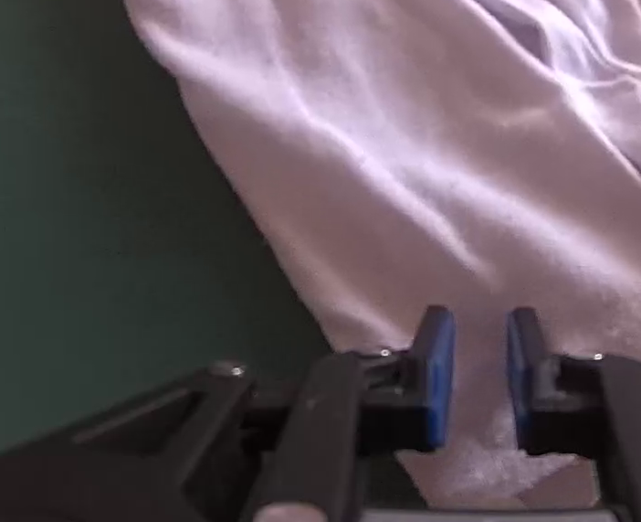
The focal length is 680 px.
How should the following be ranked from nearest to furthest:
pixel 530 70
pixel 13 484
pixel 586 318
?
pixel 13 484 → pixel 586 318 → pixel 530 70

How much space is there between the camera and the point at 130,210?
221 mm

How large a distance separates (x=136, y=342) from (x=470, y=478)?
0.355 feet

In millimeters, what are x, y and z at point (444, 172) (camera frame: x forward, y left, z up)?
(183, -34, 24)

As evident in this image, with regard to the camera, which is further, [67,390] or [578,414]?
[67,390]

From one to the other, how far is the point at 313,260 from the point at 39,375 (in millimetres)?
102

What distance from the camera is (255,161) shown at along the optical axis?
7.96 inches

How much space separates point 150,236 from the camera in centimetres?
21.6

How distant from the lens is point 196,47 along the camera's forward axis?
0.726ft

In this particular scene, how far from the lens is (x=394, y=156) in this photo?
18.9 cm

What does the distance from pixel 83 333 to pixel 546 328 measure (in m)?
0.142

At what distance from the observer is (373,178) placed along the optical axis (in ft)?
0.599

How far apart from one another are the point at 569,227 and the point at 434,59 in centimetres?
7.1

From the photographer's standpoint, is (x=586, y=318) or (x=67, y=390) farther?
(x=67, y=390)

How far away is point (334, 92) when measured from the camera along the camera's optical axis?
0.204m

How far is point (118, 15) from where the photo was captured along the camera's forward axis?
0.253m

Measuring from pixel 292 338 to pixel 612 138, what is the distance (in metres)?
0.108

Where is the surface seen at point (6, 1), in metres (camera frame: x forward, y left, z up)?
(0.272, 0.151, 0.109)

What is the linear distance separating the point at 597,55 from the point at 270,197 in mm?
112

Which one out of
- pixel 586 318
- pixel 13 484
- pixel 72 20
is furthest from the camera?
pixel 72 20

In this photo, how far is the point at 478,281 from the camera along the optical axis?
0.164m

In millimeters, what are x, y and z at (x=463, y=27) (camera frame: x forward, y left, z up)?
(200, -44, 73)

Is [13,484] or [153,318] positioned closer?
[13,484]
